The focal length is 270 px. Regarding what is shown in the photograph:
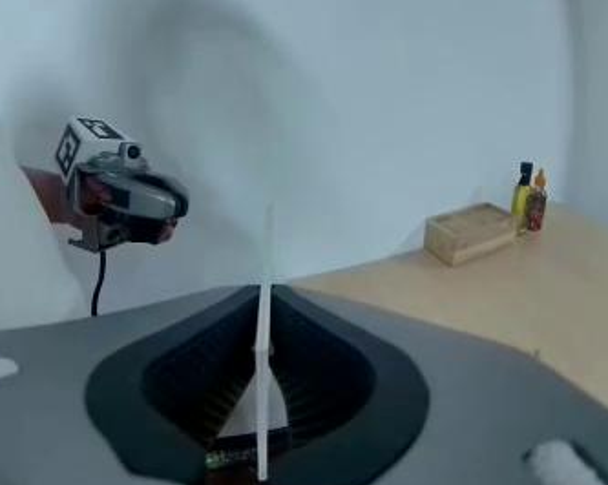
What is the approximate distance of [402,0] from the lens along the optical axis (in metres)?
0.44

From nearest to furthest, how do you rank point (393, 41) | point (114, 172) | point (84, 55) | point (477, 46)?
point (114, 172) → point (84, 55) → point (393, 41) → point (477, 46)

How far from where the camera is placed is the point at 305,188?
22.42 inches

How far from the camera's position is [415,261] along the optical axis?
2.270ft

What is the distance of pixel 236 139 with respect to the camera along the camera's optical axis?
18.97 inches

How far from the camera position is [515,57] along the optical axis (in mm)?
587

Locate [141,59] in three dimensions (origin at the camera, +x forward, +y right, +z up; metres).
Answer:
(0.361, -0.290, 0.312)

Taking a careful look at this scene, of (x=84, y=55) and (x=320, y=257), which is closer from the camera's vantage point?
(x=84, y=55)

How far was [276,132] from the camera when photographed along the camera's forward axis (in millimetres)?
497

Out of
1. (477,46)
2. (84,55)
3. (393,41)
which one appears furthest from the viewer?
(477,46)

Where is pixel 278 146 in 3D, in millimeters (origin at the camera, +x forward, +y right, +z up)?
(512, -48, 184)

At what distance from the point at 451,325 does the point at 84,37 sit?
2.839ft

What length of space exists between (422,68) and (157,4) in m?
0.58

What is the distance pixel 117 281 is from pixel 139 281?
5.0 cm

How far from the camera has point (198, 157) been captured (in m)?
0.48

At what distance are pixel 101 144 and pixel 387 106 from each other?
0.55 m

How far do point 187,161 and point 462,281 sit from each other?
63.6 cm

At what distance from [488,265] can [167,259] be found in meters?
0.73

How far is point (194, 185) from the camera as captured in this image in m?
0.50

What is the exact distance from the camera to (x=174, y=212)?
0.879 feet

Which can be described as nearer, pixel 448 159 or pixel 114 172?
pixel 114 172

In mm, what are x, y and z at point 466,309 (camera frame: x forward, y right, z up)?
(540, 318, -144)

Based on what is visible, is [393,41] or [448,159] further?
[448,159]
